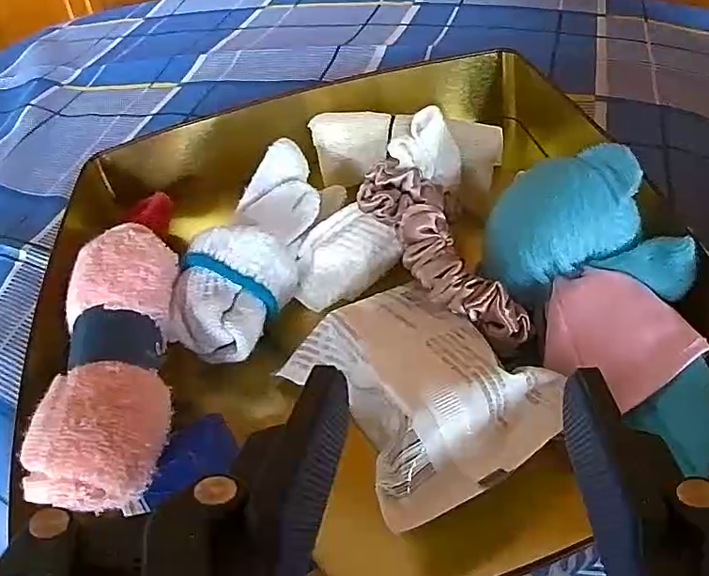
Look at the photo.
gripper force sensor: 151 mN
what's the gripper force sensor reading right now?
151 mN
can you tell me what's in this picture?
a black gripper is over a shiny tray on a checked cloth, with rolled towels, a plush toy, a scrunchie and a plastic packet inside.
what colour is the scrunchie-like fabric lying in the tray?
shiny dusty pink
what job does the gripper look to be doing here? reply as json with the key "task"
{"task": "reaching into a tray of soft items, maybe to pick one up"}
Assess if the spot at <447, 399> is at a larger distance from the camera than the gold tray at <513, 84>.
no
